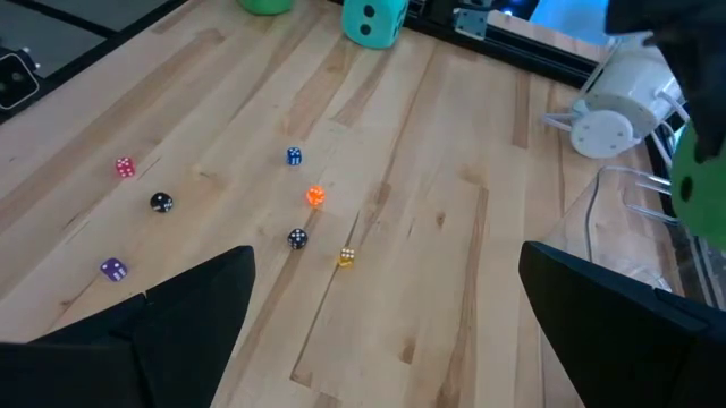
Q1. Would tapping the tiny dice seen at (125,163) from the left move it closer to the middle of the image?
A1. yes

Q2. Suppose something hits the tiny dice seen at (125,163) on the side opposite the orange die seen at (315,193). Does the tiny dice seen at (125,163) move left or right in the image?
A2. right

